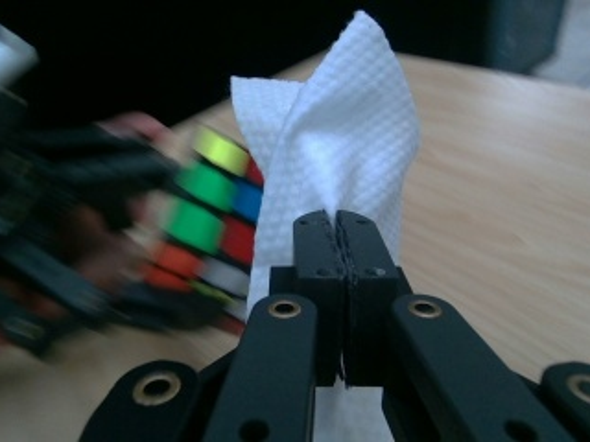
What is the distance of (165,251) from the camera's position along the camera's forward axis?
144 millimetres

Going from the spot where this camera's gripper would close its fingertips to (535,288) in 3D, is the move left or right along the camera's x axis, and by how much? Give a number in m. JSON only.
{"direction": "right", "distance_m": 0.144}

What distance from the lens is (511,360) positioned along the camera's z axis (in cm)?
22.2

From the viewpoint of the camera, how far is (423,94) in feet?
1.56

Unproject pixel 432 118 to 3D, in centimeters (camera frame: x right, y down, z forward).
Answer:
(14.8, -11.0, 43.0)

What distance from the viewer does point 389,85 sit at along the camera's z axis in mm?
126

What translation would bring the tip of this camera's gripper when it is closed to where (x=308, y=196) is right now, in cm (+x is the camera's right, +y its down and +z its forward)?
(-0.6, -1.4, 0.2)

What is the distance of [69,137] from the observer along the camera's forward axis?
7.61 inches

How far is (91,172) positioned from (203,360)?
14.0 cm

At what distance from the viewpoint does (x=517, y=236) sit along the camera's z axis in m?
0.29

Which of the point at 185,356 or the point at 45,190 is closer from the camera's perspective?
the point at 45,190

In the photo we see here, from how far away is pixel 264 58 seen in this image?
1.09m

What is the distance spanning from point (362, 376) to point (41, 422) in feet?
0.85

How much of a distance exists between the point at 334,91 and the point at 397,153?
28 millimetres

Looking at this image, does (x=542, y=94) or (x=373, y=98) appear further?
(x=542, y=94)

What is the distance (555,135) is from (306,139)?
13.74 inches

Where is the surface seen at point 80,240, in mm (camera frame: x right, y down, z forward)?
(-106, 9, 197)

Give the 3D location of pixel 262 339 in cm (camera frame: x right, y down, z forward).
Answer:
(-0.5, 1.8, 6.2)

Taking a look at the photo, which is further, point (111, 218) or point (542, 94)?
point (542, 94)

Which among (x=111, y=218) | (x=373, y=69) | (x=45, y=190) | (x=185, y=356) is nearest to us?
(x=373, y=69)

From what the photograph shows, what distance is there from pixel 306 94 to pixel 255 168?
56 millimetres

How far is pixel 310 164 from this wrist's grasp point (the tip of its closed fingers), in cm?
2.4

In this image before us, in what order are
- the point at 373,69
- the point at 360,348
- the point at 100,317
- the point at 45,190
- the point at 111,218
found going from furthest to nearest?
the point at 111,218
the point at 45,190
the point at 100,317
the point at 373,69
the point at 360,348

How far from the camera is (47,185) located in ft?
0.58

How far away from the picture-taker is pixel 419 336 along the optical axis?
63 millimetres

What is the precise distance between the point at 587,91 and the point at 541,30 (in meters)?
1.42

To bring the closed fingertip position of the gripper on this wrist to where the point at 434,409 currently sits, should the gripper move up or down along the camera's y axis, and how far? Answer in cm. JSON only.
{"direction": "down", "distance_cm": 1.9}
